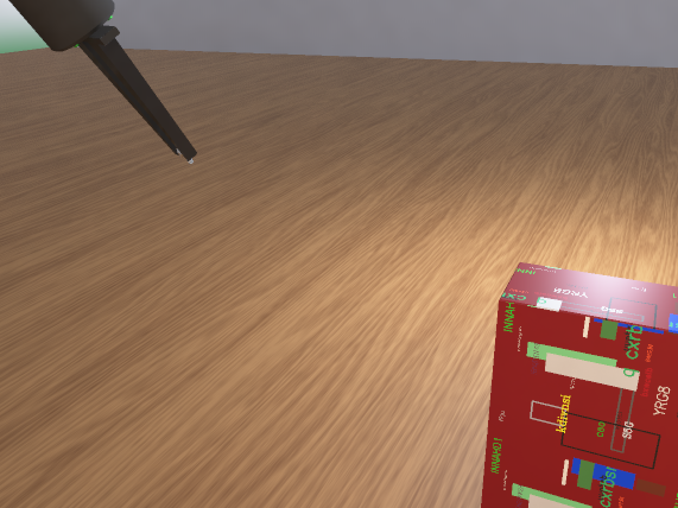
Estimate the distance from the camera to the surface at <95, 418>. 0.771 metres
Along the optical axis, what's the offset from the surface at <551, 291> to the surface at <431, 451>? 0.328 metres
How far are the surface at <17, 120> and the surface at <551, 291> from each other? 2.459 metres
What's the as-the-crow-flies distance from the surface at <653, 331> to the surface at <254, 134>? 1.872 metres
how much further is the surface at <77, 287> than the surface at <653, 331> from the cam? 0.750 metres
